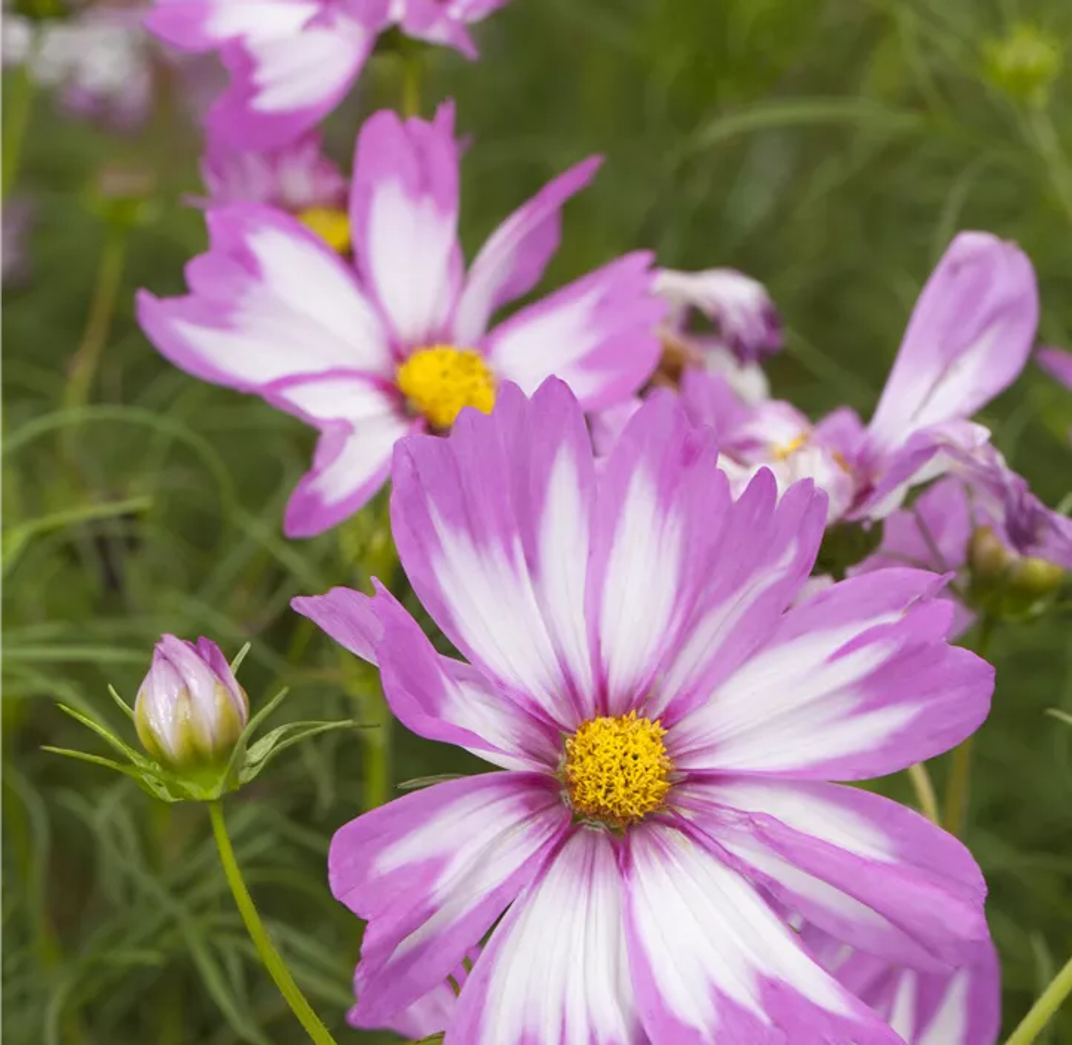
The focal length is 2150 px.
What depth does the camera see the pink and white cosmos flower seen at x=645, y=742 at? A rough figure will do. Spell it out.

twenty-three centimetres

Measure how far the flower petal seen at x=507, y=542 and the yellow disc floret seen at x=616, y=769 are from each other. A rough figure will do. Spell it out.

three centimetres

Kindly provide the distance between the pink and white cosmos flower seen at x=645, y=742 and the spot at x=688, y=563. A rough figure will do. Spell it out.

two centimetres

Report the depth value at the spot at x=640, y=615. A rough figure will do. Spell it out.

twenty-three centimetres

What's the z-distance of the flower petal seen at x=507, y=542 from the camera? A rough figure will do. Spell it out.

twenty-two centimetres

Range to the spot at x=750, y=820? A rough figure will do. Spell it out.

twenty-two centimetres

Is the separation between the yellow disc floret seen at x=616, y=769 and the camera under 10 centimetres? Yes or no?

no

